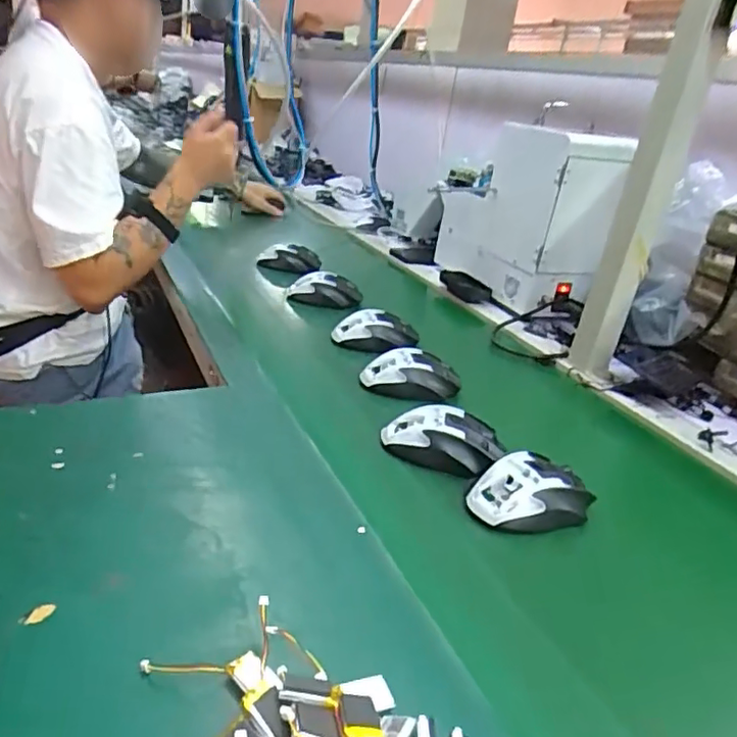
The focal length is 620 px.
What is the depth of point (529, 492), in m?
0.514
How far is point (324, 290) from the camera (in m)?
0.971
